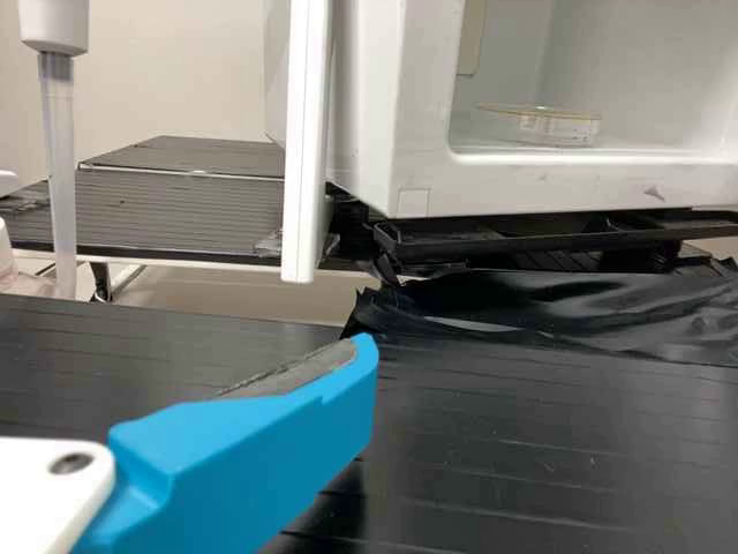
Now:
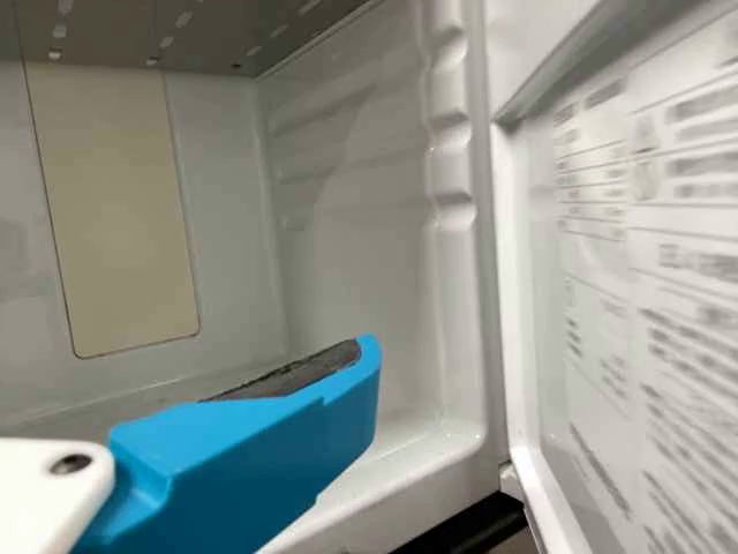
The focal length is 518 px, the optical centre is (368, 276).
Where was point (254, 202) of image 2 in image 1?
out of view
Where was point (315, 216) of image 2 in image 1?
out of view
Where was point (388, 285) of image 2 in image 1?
[685, 34]
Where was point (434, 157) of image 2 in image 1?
out of view
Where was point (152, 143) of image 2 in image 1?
out of view
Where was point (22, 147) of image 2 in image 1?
out of view
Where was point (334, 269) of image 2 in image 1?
[622, 25]
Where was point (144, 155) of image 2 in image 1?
out of view
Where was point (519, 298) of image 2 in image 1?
out of view
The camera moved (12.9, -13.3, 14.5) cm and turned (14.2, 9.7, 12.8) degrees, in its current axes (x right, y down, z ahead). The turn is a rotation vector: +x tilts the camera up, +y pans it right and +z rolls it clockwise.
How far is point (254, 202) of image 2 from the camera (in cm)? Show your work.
Same point in image 1: out of view, so can't triangulate
Estimated depth ≈ 47.1 cm
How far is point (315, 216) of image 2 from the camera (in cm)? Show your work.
Same point in image 1: out of view, so can't triangulate
Estimated depth ≈ 41.7 cm
